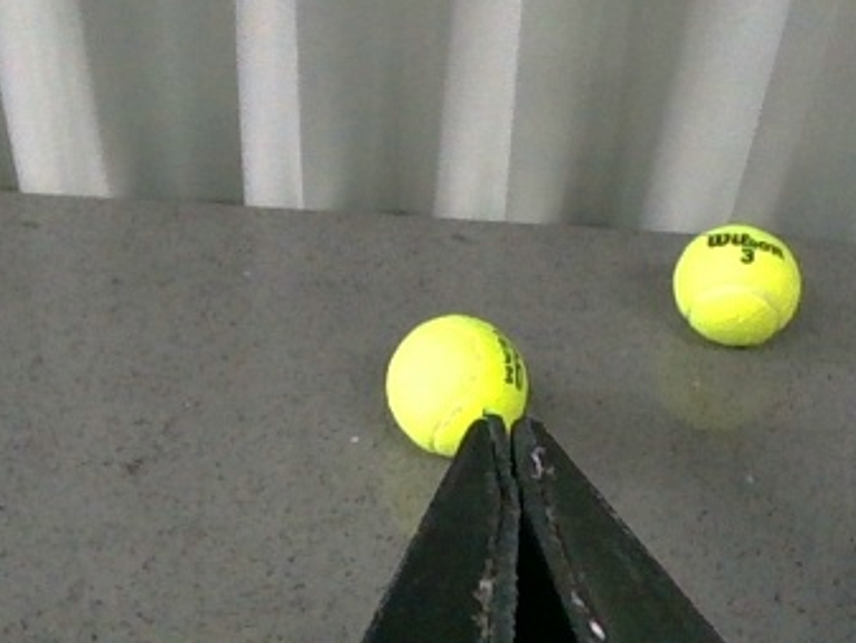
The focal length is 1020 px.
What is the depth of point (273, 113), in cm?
65.7
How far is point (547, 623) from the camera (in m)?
0.078
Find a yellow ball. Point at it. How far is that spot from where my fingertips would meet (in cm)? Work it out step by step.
Where the fingertips would meet: at (486, 460), depth ≈ 10.2 cm
Yellow ball: at (735, 270), depth ≈ 55.7 cm
Forward = object depth - fingertip depth = 55.7 - 10.2 = 45.5 cm
Right of the fingertips ≈ 17.7 cm
Down from the fingertips ≈ -0.8 cm
Straight-line distance = sqrt(forward^2 + right^2 + down^2) = sqrt(45.5^2 + 17.7^2 + (-0.8)^2) = 48.8 cm
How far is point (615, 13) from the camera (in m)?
0.632
